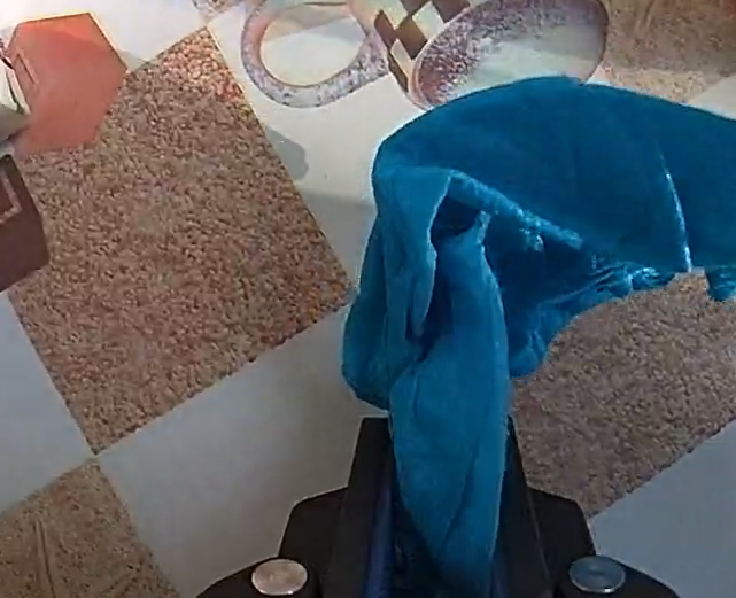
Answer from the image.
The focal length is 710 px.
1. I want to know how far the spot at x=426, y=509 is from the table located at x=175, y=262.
0.072 m
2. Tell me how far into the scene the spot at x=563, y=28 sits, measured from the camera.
0.132 m
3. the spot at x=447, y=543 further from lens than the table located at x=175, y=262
No
